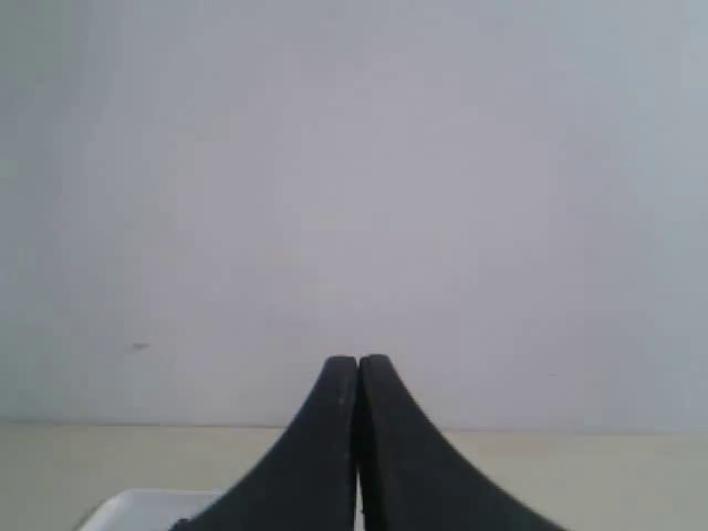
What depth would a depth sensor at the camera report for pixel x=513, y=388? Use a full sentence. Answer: In camera coordinates, pixel x=513, y=388 has a depth of 25.7 inches.
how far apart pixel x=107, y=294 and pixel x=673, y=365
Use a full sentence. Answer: The direct distance between pixel x=107, y=294 and pixel x=673, y=365 works out to 26.5 inches.
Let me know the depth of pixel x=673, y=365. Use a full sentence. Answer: Looking through the camera, pixel x=673, y=365 is about 24.2 inches away.
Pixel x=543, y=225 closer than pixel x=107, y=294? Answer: yes
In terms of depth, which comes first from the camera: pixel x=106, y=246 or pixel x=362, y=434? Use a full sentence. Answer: Between pixel x=106, y=246 and pixel x=362, y=434, the one more in the foreground is pixel x=362, y=434.
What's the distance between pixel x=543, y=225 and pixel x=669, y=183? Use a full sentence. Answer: A string stretched from pixel x=543, y=225 to pixel x=669, y=183 would measure 5.0 inches.
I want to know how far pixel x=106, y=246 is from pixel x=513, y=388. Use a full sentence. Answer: The distance separating pixel x=106, y=246 and pixel x=513, y=388 is roughly 20.6 inches.
